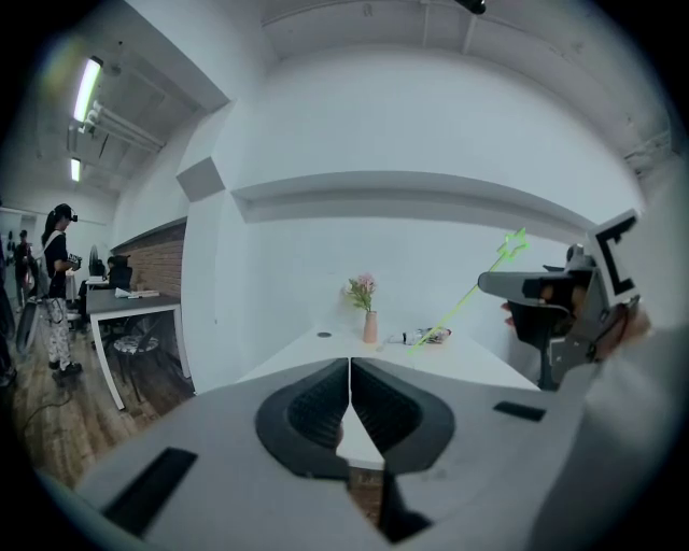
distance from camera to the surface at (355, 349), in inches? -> 23in
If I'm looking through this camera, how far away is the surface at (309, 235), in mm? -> 818mm
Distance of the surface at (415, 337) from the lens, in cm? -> 62cm
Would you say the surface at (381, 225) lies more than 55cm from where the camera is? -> yes
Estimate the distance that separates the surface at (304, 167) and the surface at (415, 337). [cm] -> 90cm
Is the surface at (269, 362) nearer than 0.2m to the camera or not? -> no
